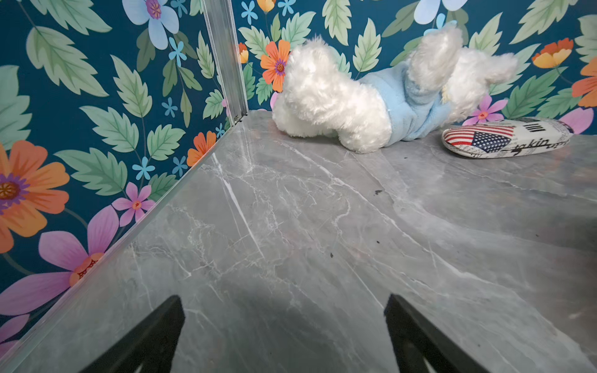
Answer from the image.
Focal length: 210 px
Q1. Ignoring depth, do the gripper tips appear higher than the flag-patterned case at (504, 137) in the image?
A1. No.

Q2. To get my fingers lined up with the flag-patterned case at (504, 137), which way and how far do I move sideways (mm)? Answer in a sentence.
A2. With respect to the gripper tips, the lateral displacement of the flag-patterned case at (504, 137) is 271 millimetres right.

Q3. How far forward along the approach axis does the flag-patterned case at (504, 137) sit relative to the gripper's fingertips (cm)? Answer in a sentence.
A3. The fingertips would draw level with the flag-patterned case at (504, 137) after a forward move of 20 centimetres.

